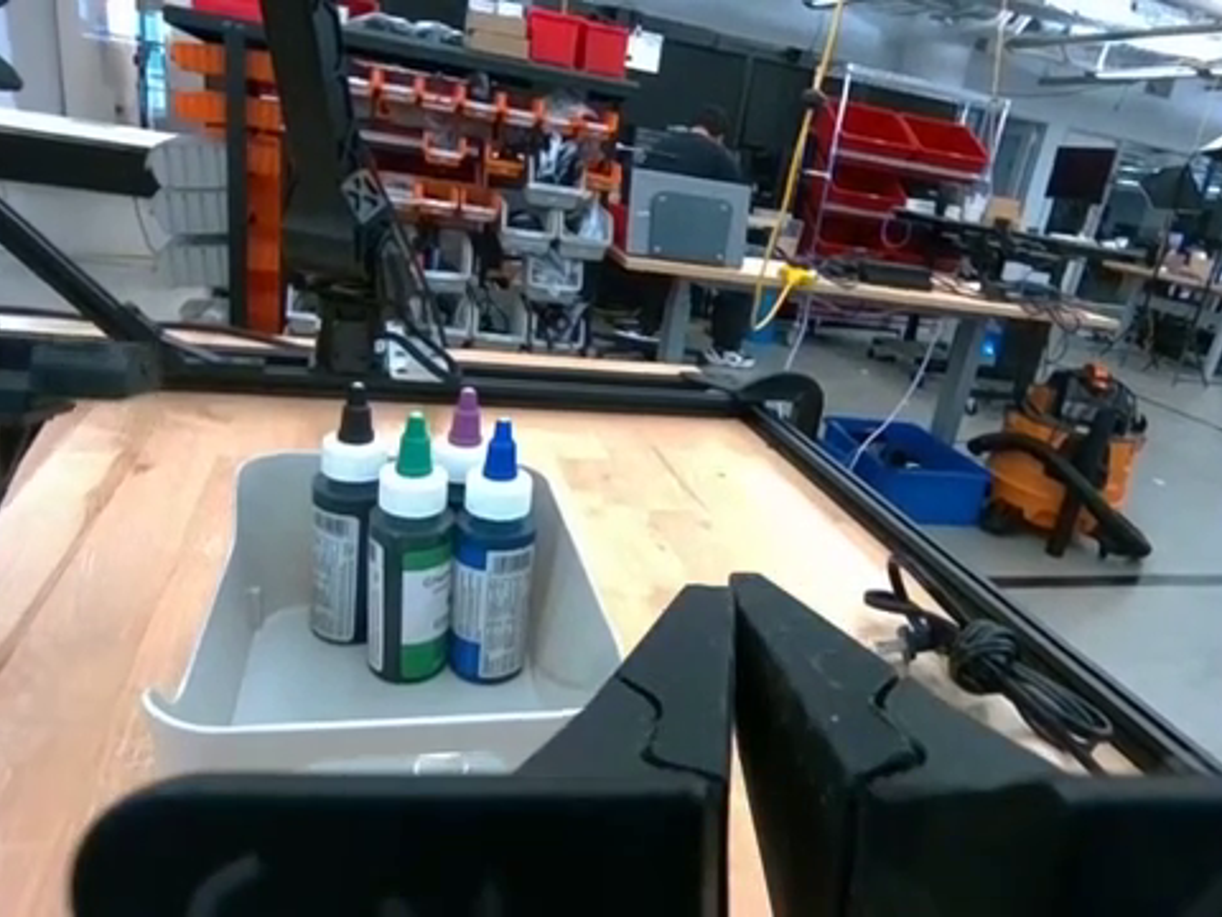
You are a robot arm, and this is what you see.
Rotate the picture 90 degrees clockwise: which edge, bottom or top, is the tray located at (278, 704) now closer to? Top.
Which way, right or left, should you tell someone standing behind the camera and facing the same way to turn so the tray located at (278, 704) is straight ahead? Left.
